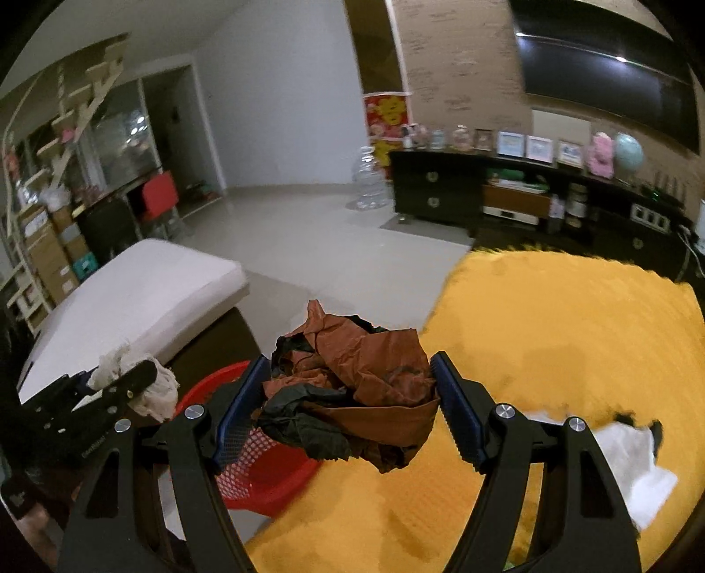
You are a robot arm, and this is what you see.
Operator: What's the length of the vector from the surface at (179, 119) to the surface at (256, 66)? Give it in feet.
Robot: 7.1 feet.
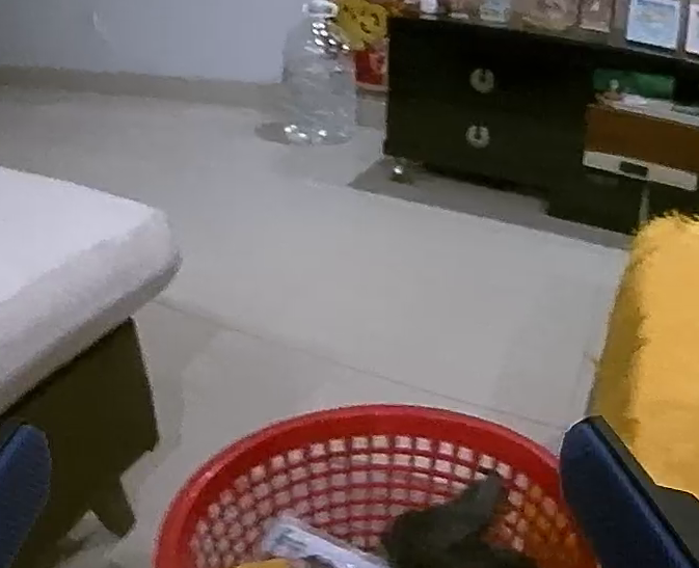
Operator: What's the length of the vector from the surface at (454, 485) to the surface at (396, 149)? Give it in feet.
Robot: 4.4 feet.
